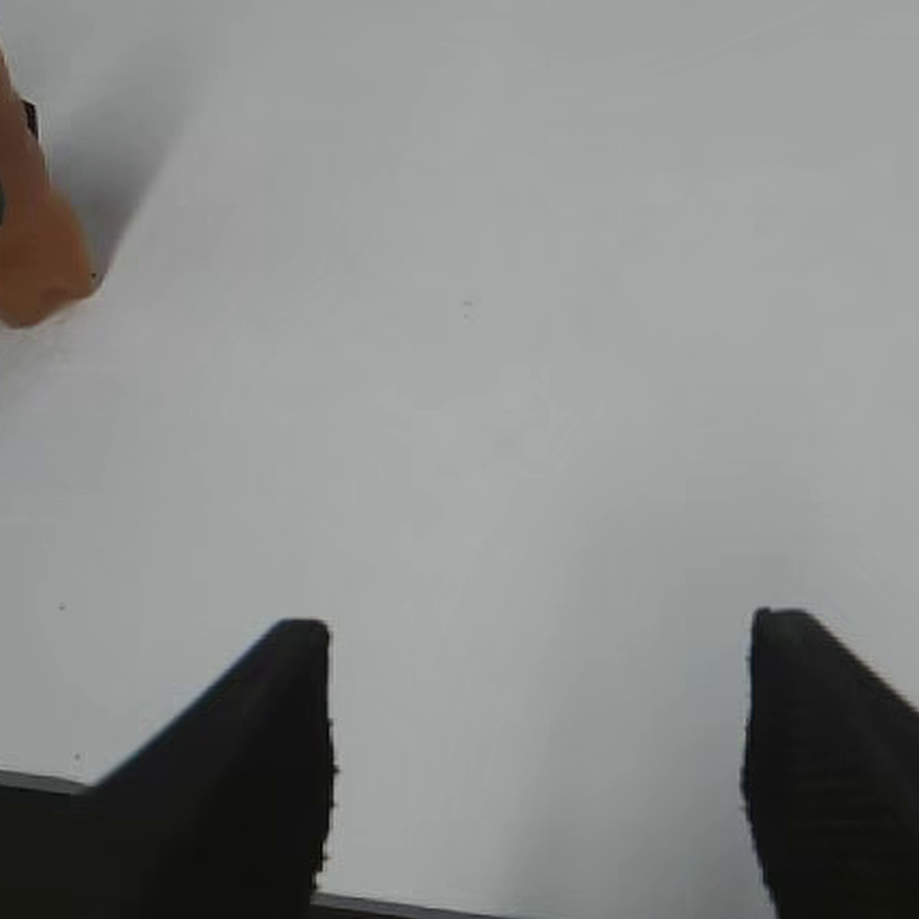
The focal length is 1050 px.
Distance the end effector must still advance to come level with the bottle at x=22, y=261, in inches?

13.6 in.

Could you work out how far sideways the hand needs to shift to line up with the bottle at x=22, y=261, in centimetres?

Left by 21.1 cm.

